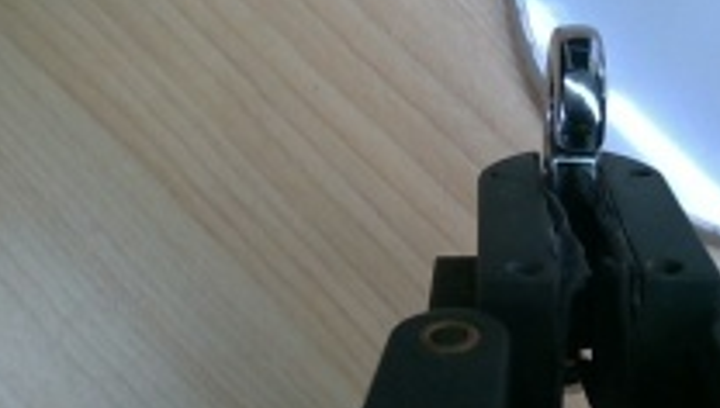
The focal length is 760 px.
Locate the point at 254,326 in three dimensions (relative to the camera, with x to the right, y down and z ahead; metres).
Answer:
(-0.027, 0.033, 0.214)

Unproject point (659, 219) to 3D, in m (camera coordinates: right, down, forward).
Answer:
(0.035, 0.002, 0.084)

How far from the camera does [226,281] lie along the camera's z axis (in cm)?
21.6

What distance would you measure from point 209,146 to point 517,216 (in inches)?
5.62

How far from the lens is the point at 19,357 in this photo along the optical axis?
22.4cm

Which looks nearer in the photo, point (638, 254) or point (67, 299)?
point (638, 254)

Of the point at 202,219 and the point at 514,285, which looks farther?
the point at 202,219

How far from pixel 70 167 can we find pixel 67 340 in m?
0.047

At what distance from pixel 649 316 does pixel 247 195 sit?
0.511ft

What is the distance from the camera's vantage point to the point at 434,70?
8.31 inches

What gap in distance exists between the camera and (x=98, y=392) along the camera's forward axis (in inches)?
8.64

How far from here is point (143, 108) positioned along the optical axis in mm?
224

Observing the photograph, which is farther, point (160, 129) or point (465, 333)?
point (160, 129)

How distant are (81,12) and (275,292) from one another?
0.097 m

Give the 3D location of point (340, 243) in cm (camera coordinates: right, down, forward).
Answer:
(-0.4, 1.1, 21.2)

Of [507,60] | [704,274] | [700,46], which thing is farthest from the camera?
[507,60]

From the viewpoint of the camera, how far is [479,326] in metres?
0.075

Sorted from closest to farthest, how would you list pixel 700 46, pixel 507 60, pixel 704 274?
pixel 704 274
pixel 700 46
pixel 507 60

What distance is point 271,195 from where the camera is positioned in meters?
0.216

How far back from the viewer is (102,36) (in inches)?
8.94

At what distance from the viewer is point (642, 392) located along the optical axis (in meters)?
0.075

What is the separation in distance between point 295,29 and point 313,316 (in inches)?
3.17

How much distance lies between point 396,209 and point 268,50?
0.058 m
